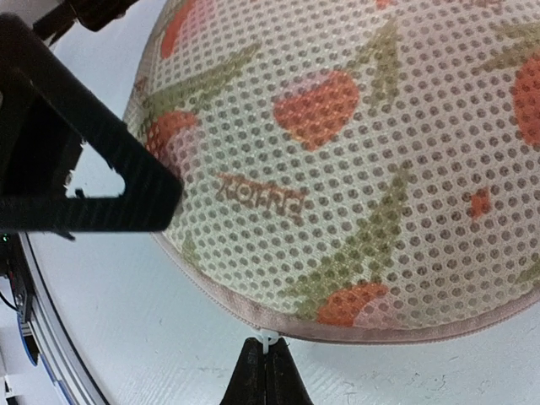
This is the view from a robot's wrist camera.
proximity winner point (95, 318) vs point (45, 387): Point (95, 318).
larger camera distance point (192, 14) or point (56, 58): Point (192, 14).
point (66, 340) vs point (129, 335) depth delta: 49 millimetres.
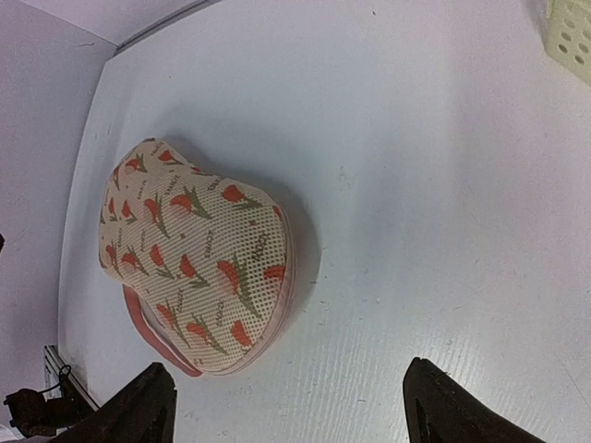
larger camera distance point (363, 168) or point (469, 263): Point (363, 168).
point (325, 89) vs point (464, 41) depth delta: 67 millimetres.
